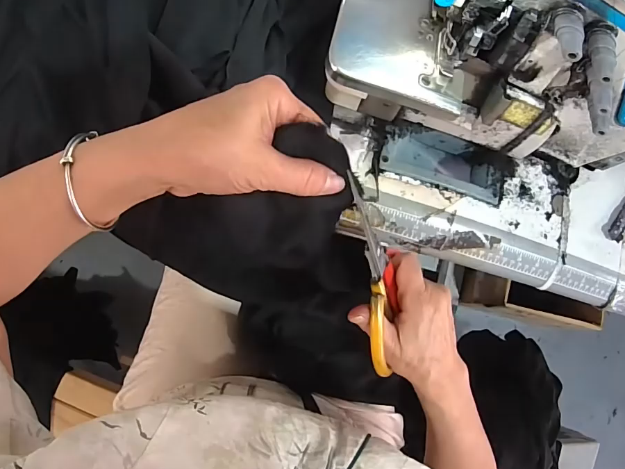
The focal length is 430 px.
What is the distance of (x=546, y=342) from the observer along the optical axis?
1250 millimetres

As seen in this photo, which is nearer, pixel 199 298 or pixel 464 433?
pixel 464 433

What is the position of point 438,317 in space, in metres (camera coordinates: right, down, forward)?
(0.103, 0.066, 0.329)

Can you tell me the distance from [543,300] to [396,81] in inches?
29.81

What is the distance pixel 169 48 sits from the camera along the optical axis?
0.34 meters

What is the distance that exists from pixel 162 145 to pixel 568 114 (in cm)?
36.7

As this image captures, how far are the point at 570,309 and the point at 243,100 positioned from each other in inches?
37.10

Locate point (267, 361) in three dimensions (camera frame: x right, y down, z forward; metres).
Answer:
(-0.055, 0.161, 0.523)

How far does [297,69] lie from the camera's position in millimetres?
400

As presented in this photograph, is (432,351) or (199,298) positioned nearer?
(432,351)

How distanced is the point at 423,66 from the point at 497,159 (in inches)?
6.16

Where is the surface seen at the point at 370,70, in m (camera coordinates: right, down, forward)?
(0.049, -0.131, 0.323)

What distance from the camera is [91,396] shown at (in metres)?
0.60

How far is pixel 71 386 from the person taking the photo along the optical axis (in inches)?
23.53

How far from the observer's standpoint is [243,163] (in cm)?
21.9

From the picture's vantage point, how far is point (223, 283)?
52.1 centimetres

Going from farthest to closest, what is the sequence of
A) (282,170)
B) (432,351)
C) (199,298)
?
1. (199,298)
2. (432,351)
3. (282,170)

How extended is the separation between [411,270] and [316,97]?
191mm

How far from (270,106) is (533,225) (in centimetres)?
33.7

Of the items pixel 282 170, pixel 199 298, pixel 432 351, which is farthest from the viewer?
pixel 199 298

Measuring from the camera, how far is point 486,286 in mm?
953

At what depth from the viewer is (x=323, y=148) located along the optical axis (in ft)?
0.78
